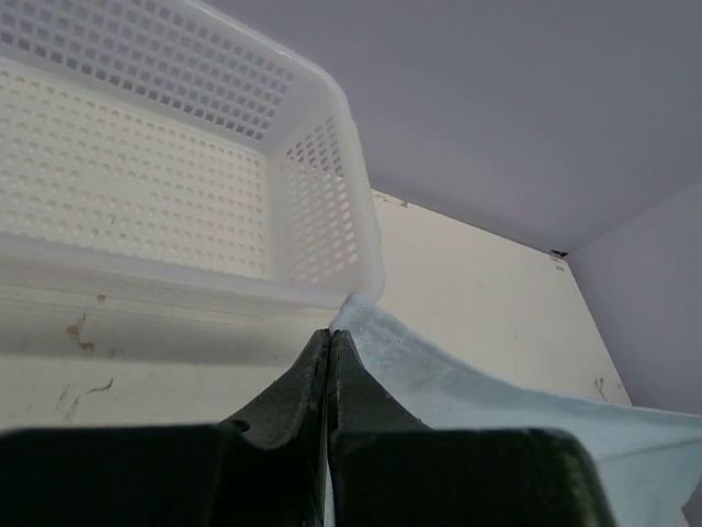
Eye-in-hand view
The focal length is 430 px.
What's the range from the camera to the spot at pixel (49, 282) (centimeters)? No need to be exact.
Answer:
25 cm
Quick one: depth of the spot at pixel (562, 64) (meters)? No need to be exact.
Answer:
0.47 m
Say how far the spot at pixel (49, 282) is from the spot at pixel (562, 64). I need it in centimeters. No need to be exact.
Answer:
52 cm
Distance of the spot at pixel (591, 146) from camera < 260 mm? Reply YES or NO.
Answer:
NO
